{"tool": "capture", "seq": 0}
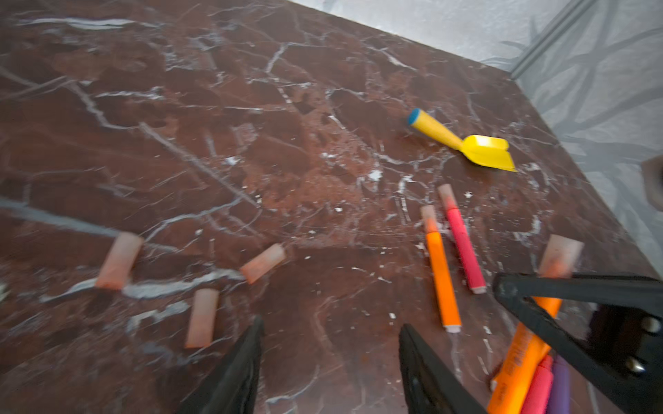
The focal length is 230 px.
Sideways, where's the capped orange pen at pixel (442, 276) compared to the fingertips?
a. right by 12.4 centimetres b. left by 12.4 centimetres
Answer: a
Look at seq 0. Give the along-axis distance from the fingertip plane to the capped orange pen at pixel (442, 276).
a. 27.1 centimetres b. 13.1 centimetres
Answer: b
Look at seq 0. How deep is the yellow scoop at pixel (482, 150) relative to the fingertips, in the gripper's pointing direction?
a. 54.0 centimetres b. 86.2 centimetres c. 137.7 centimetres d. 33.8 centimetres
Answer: d
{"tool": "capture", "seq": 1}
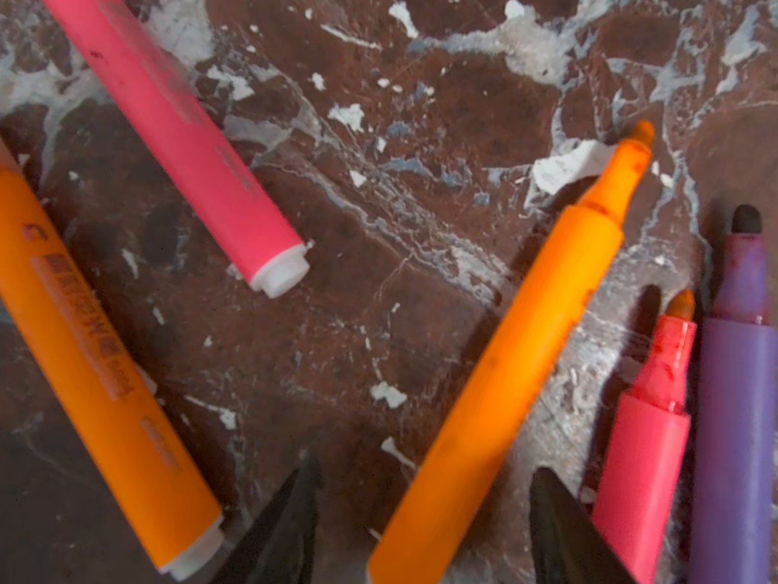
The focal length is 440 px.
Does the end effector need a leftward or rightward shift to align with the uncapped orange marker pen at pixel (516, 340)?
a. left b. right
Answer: b
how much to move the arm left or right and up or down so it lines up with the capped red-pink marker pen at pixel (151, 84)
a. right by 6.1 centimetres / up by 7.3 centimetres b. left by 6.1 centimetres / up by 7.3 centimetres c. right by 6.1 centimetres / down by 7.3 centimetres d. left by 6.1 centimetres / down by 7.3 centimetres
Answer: b
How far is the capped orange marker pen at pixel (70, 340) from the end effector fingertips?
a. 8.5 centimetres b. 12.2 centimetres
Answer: a
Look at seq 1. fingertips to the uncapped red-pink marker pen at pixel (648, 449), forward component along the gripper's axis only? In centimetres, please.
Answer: 0.7 centimetres.
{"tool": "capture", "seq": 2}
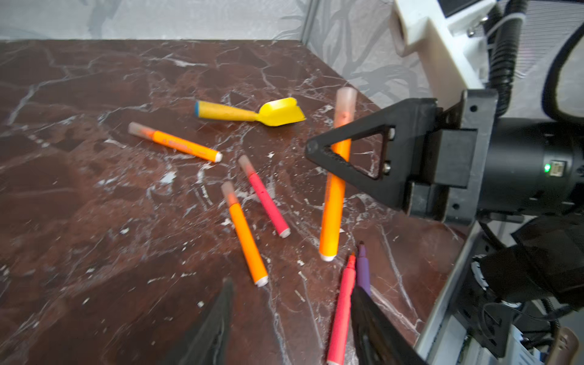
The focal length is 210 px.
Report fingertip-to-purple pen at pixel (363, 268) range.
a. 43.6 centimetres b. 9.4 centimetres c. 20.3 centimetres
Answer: c
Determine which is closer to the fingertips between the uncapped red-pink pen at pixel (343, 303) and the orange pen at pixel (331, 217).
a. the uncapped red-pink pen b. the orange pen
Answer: b
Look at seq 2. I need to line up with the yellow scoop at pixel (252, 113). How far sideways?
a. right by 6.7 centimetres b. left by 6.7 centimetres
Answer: b
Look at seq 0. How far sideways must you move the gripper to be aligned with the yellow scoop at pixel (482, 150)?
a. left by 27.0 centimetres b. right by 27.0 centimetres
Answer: b
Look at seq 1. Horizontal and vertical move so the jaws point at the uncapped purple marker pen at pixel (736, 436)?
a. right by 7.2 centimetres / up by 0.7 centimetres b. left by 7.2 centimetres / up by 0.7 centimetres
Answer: a
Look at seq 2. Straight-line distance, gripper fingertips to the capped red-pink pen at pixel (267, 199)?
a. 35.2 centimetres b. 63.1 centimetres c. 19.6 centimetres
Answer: c
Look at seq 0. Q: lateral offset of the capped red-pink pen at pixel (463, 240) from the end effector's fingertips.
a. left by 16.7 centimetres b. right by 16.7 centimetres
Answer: b
